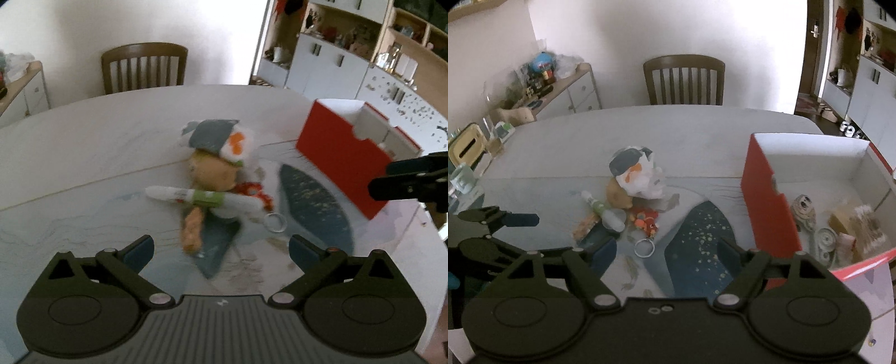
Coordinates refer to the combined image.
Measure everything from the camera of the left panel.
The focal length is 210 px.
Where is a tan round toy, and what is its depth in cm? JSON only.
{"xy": [212, 173], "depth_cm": 24.6}
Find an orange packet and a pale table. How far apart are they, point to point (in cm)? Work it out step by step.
Orange packet: at (192, 230), depth ~ 22.0 cm
Pale table: at (84, 145), depth ~ 29.9 cm
Gap in the image plane ~ 23.7 cm
Depth gap = 29.9 - 22.0 = 7.9 cm
Total distance = sqrt(gap in the image plane**2 + depth gap**2) = sqrt(23.7**2 + 7.9**2) = 25.0 cm
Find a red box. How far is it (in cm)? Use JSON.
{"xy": [341, 159], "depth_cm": 30.9}
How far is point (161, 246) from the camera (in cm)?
21.3
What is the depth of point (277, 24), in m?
2.28
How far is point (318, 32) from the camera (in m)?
1.91
